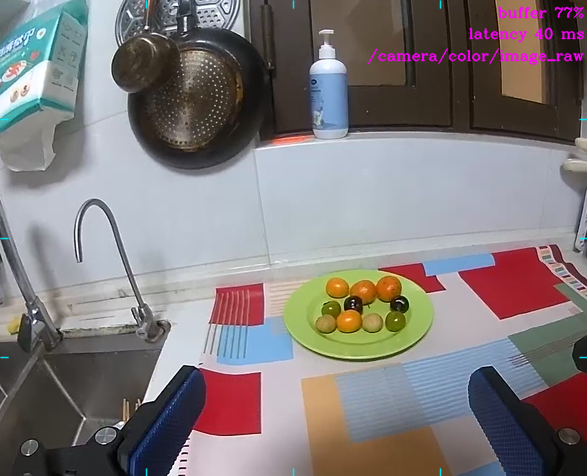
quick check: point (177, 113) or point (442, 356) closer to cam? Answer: point (442, 356)
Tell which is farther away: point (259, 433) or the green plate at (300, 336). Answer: green plate at (300, 336)
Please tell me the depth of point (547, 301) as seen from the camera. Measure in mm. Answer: 407
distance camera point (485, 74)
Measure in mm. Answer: 492
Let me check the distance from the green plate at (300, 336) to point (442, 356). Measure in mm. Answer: 189
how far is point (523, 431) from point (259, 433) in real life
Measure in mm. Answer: 298
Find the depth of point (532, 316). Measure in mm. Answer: 382
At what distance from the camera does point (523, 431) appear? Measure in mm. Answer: 54
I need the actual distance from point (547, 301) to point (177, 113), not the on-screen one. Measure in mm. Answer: 661
